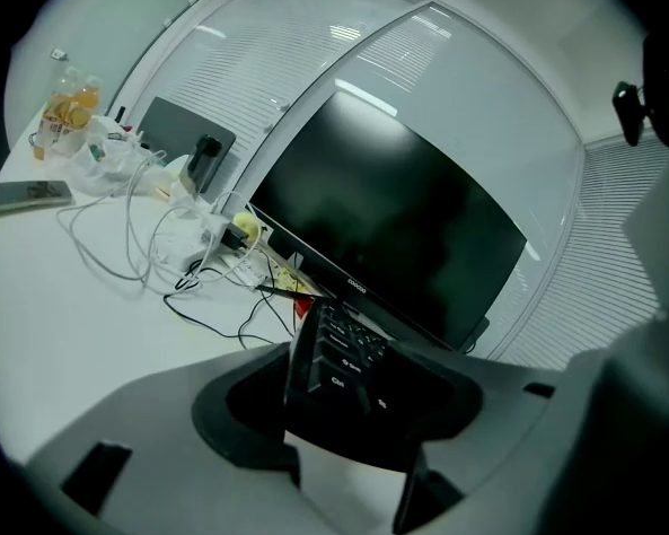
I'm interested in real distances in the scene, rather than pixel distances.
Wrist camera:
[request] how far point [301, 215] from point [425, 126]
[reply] 526 millimeters
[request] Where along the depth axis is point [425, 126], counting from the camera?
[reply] 424 millimeters
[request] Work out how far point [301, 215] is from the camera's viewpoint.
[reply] 339 millimeters
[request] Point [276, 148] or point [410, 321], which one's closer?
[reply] point [410, 321]
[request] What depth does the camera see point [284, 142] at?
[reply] 465 millimeters
